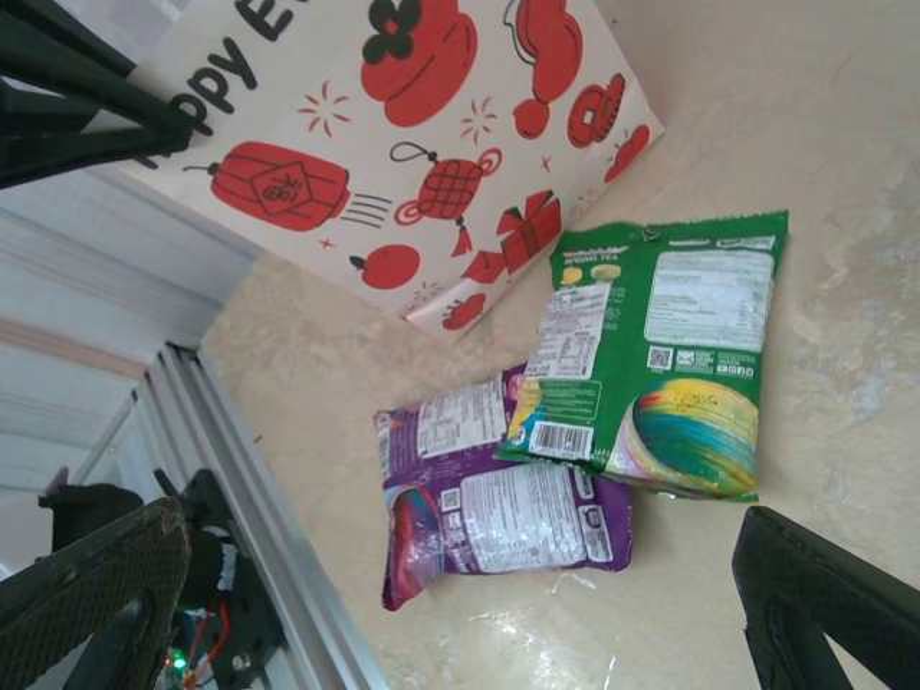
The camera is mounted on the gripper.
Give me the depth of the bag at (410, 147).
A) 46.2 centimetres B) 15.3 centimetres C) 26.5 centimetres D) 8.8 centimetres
C

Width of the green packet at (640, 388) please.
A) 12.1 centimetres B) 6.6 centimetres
A

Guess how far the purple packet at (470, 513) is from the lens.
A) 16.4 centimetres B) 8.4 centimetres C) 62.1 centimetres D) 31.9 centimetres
D

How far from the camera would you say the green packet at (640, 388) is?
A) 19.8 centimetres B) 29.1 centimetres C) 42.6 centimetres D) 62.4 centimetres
B

